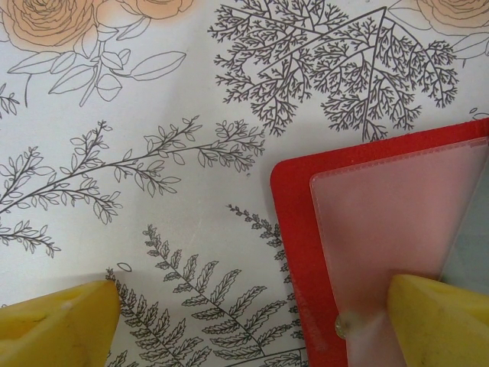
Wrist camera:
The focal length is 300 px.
Report fingertip-to-card holder at (293, 252) range. Measure in centimeters. Round it.
-> 2 cm
